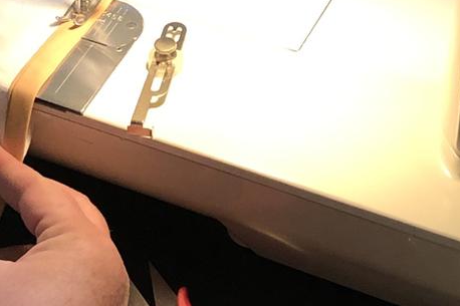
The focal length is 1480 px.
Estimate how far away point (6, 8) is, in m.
0.730
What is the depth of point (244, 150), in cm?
67.8
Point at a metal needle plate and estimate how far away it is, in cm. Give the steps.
Location: (93, 58)
Endpoints: (55, 104), (135, 8)
Apparent span = √((135 − 55)² + (104 − 8)²) = 125 px
True span ≈ 6.0 cm
Depth = focal length × true span ÷ apparent span = 1480 × 6.0 ÷ 125 = 71.0 cm
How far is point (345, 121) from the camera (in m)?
0.694
